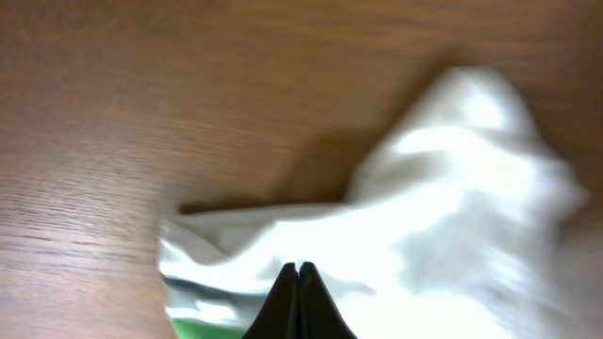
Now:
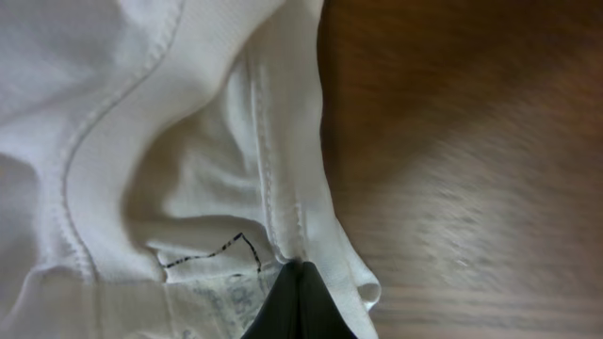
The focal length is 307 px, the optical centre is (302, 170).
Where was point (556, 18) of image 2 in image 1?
out of view
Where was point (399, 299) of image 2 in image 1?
[564, 306]
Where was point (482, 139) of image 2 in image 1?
out of view
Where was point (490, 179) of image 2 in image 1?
out of view
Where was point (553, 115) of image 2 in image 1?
out of view
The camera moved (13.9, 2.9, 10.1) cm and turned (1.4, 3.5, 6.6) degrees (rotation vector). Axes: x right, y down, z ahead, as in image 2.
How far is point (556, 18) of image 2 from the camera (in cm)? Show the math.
In image 1: out of view, so can't triangulate
Estimated depth: about 8.4 cm
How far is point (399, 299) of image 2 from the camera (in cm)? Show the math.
In image 1: (564, 306)
Lens distortion: small
Corrected for the turn = (564, 306) rotated by (-1.4, -3.5, -6.6) degrees = (549, 279)
Parallax in x = 549 - 399 = 150 px
Pixels from centre = 549 - 302 = 247 px
Depth = (focal length * move right - pixels from centre * move ahead) / parallax = (307 * 13.9 - 247 * 10.1) / 150 = (4267.3 - 2494.7) / 150 = 1772.6 / 150 = 11.8 cm
